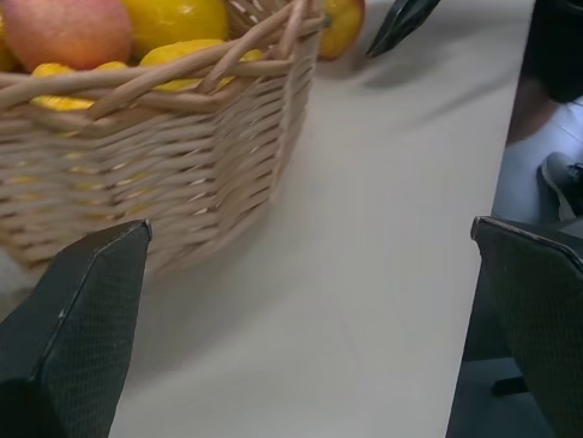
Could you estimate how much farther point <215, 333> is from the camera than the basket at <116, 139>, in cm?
6.0 cm
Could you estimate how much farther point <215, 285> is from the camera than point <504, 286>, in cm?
11.1 cm
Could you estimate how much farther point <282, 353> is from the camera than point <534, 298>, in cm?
10.8 cm
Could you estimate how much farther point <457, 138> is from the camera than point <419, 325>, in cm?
8.0 cm
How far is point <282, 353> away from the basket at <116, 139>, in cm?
10.7 cm
